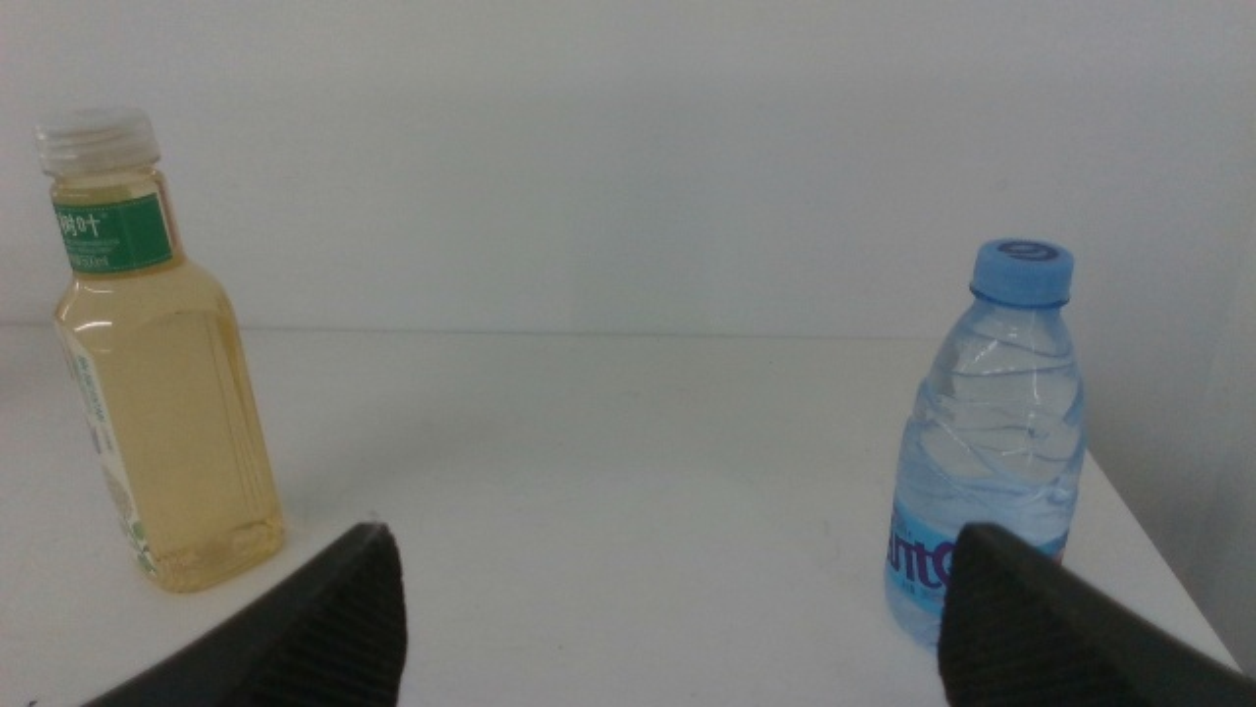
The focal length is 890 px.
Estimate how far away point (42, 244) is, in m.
0.669
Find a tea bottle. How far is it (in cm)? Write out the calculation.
Location: (157, 374)
Endpoints: (76, 115), (230, 579)
Size in pixels = √((230 - 76)² + (579 - 115)²) = 489 px
Real size ≈ 20.8 cm
Distance from the camera = focal length × real size / size in pixels = 890 × 20.8 / 489 = 37.9 cm
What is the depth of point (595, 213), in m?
0.619
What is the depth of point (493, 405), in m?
0.549
